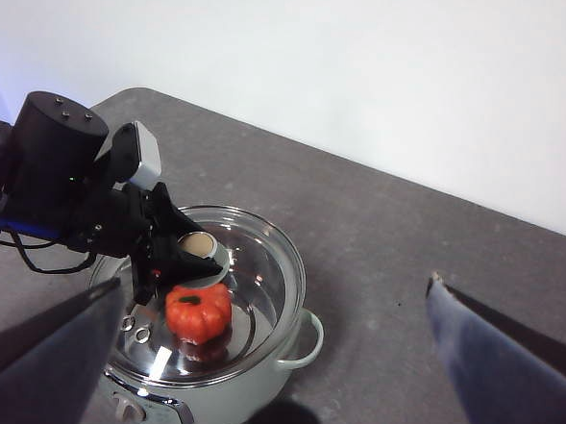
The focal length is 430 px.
Assuming x increases rightward, does the orange pumpkin at pixel <198, 311> have a smaller x-coordinate than the image's centre pixel?

Yes.

Of the gripper's left or right sides in the wrist camera view, which one has the orange pumpkin at pixel <198, 311>?

Left.

